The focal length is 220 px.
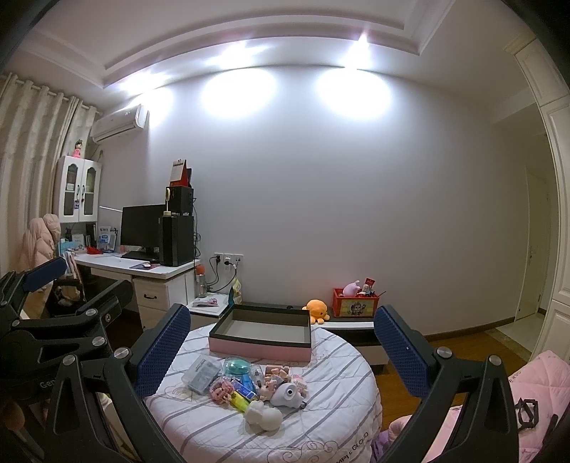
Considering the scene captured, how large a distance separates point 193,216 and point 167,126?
951 mm

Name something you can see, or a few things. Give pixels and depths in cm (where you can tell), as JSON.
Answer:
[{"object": "pink tray", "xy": [259, 350], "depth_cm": 51.8}, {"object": "clear plastic case", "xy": [204, 373]}, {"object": "teal-capped dome", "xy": [238, 369], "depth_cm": 44.0}, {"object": "white bird-shaped toy", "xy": [288, 394], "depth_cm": 34.0}]

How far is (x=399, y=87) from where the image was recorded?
1.429 meters

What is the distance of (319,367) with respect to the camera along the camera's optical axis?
0.484m

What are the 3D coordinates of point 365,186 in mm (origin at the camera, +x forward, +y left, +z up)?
(1565, -654, 441)

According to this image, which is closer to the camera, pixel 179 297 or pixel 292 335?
pixel 292 335

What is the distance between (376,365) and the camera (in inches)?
51.13

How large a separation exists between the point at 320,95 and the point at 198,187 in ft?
4.206

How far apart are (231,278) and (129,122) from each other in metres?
1.865

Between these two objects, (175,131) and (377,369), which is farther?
(175,131)

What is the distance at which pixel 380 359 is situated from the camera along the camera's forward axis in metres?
1.279

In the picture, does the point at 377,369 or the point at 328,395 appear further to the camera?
the point at 377,369

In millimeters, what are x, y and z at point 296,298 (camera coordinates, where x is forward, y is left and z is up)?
(1689, -124, -426)

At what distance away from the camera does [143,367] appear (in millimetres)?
65

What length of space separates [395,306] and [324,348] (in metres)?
1.372

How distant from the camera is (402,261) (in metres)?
1.589

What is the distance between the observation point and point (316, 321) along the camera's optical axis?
138.0cm

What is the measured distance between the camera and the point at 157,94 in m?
1.652
